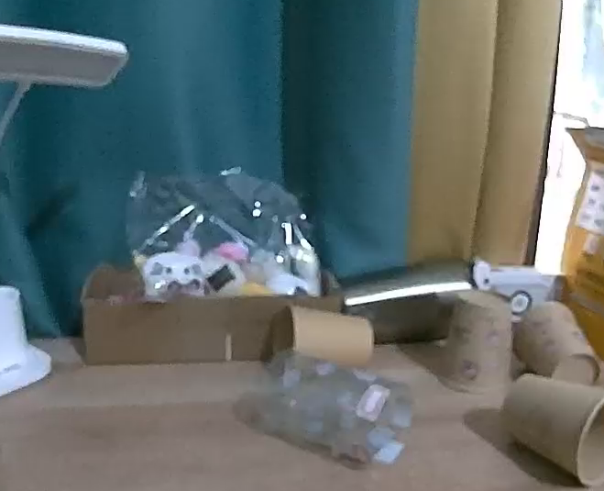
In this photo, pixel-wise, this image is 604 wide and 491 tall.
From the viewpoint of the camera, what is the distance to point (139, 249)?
0.557 meters

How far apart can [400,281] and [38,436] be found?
0.397 meters

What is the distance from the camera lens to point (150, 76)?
571 millimetres

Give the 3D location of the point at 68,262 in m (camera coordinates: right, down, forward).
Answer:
(-0.267, 0.007, 0.606)

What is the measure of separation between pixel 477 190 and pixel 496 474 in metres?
0.359

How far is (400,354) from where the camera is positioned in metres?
0.576

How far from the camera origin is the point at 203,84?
59.8cm

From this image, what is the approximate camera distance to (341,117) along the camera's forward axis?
588 mm

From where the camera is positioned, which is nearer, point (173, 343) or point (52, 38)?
point (52, 38)

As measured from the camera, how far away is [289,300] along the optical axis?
0.546 meters

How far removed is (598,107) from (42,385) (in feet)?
5.699

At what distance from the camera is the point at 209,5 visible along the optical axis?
1.897ft

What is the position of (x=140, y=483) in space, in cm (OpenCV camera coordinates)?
(-11.5, 15.3, 34.7)

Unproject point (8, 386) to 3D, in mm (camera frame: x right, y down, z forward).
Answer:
(-276, 112, 461)

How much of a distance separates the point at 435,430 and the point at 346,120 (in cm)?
32.9

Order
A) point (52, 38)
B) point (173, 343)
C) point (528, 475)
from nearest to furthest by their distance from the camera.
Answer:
point (528, 475) < point (52, 38) < point (173, 343)

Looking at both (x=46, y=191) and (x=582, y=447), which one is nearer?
(x=582, y=447)

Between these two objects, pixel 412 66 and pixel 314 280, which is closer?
pixel 412 66

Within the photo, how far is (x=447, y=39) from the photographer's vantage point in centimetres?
55.3

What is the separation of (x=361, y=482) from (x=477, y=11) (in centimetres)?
47.7

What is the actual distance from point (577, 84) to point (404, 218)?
138.5 cm

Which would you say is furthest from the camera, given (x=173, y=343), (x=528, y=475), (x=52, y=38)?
(x=173, y=343)

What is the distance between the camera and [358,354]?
50.8 centimetres
